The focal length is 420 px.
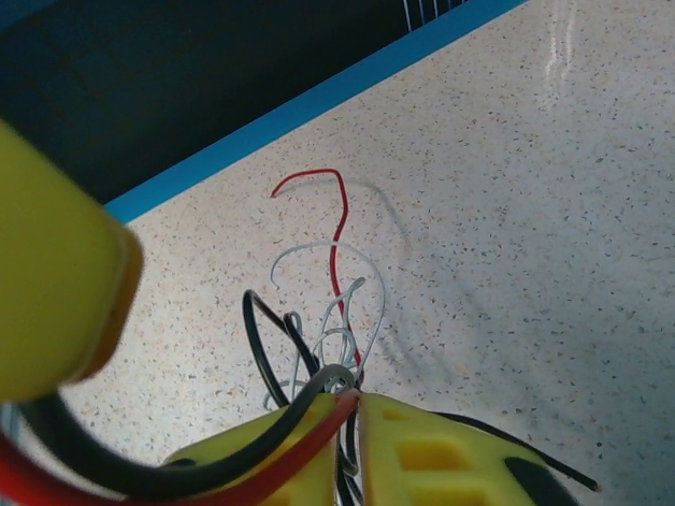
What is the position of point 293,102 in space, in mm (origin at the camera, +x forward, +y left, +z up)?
(477, 49, 170)

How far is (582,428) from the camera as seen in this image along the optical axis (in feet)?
0.650

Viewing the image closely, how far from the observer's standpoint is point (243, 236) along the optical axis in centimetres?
35.3

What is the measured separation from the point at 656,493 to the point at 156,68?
481 mm

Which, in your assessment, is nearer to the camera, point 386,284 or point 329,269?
point 386,284

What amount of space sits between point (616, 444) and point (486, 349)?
0.237 feet

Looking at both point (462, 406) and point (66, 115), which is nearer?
point (462, 406)

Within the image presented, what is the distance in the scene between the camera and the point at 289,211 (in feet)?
1.167

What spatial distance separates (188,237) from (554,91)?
334 mm

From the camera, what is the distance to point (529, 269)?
0.256 m

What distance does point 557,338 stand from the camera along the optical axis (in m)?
0.227

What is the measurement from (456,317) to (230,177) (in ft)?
0.857

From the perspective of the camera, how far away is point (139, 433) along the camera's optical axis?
0.887ft

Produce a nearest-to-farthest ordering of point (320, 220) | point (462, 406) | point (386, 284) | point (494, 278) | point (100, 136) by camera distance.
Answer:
point (462, 406) < point (494, 278) < point (386, 284) < point (320, 220) < point (100, 136)

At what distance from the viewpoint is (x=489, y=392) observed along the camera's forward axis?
0.221m

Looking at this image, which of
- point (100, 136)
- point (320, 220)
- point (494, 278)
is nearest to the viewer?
point (494, 278)

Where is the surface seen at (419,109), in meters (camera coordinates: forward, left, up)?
(0.385, -0.075, 0.131)

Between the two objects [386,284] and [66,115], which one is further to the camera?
[66,115]

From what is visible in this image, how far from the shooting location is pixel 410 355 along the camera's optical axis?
24.7 centimetres

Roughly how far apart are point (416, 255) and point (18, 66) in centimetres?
37.4

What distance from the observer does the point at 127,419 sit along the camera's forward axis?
279 millimetres

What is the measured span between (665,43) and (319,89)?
0.318 m

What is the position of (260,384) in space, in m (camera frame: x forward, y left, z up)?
(0.265, 0.049, -0.083)
